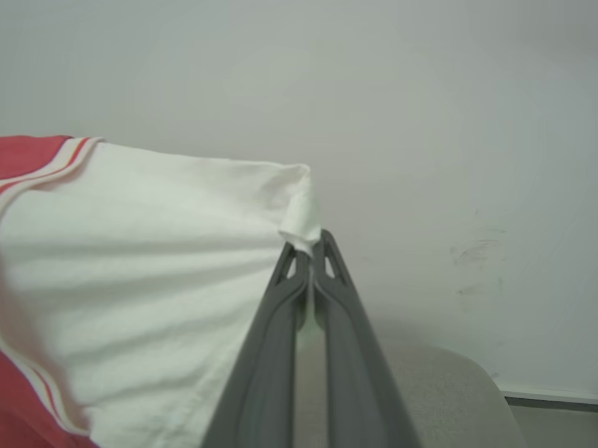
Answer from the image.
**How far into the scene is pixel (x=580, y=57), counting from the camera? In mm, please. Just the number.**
384

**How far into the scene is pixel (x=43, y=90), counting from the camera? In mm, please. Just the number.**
492

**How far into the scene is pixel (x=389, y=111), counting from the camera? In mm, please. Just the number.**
446

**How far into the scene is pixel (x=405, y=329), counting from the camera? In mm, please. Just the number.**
643

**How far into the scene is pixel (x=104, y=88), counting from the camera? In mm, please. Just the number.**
478

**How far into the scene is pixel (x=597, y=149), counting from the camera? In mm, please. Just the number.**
435

